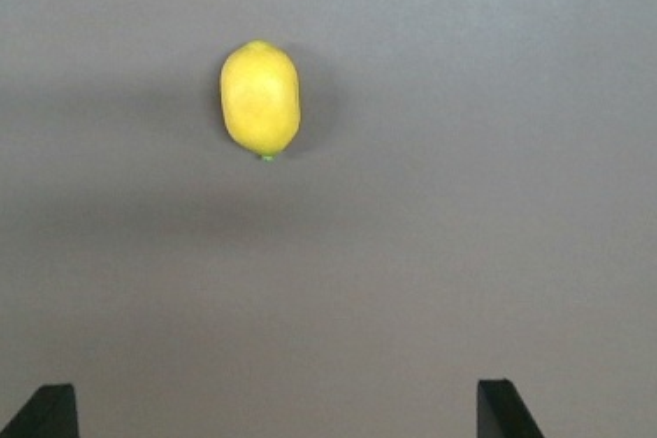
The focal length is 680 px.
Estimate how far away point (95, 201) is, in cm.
57.6
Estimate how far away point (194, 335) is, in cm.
59.4
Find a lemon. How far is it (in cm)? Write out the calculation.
Location: (259, 80)
Edge pixels: (256, 41), (264, 158)
Size in pixels = √((264 − 256)² + (158 − 41)²) = 117 px
Real size ≈ 9.0 cm
Depth = focal length × real size / size in pixels = 680 × 9.0 / 117 = 52.3 cm
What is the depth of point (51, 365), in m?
0.601
